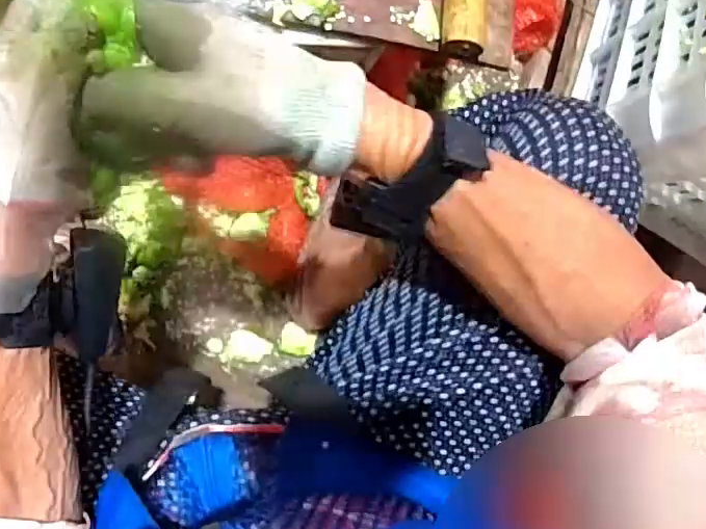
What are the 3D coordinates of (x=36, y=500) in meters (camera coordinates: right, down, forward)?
(-0.155, 0.126, 0.283)

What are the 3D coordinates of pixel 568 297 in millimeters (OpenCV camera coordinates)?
(105, 17, 297)

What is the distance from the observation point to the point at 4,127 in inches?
9.51

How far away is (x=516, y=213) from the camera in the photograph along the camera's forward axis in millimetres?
286

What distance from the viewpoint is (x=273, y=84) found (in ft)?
0.850

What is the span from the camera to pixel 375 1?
0.435 m

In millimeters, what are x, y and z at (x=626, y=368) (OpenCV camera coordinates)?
(133, 51, 285)

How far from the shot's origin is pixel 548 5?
0.719m

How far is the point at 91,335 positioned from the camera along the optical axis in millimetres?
320

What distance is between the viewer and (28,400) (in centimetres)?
28.3

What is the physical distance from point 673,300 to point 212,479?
0.859 feet

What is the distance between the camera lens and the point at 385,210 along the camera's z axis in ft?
0.978

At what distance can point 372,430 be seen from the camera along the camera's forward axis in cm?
38.5
